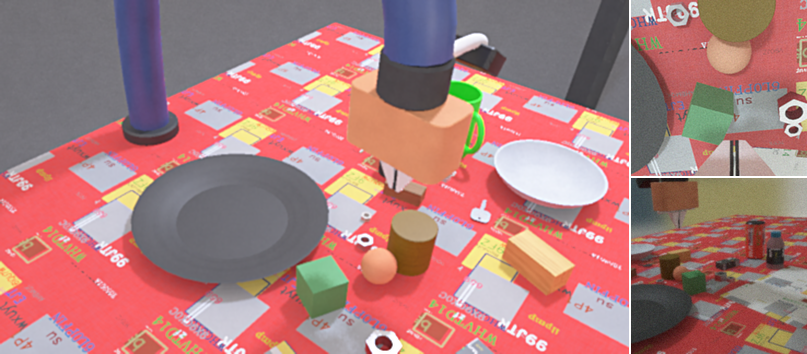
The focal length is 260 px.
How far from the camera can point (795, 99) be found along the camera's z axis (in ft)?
0.916

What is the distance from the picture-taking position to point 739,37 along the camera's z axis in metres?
0.199

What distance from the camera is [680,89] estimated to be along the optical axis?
29.8 centimetres

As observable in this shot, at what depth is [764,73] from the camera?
28.3 cm

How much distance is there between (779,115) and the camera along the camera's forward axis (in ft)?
0.960

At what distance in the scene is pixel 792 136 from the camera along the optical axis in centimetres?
32.9

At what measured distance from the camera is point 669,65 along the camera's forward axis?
0.926 ft

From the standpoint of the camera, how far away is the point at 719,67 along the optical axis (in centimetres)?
23.8
